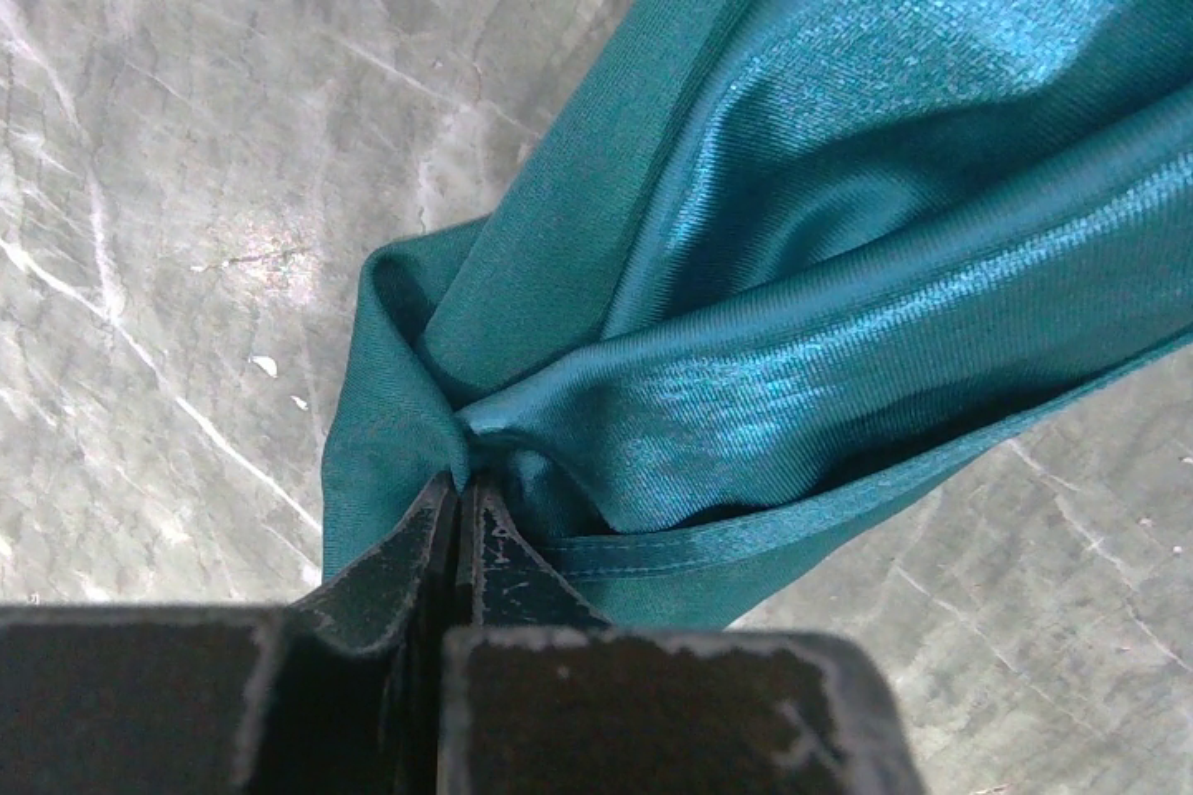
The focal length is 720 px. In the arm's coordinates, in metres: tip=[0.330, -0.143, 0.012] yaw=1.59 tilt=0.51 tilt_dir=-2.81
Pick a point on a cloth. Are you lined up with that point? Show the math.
Cloth: at (898, 307)
Where the gripper would land: (471, 472)
Offset right in the image ≈ 0.064 m
Offset up in the image ≈ 0.051 m
Image right, in the arm's axes = (cos(yaw), sin(yaw)) = (cos(1.59), sin(1.59)) = (-0.019, 1.000)
Image up, in the arm's axes = (-sin(yaw), cos(yaw)) = (-1.000, -0.019)
Move = offset right × image right + offset up × image up = 0.064 × (-0.019, 1.000) + 0.051 × (-1.000, -0.019) = (-0.052, 0.063) m
New position = tip + move = (0.330, -0.143) + (-0.052, 0.063) = (0.278, -0.080) m
Length of the move = √((-0.052)² + 0.063²) = 0.082 m
Lined up (within 0.02 m)? 0.082 ≥ 0.02, so no
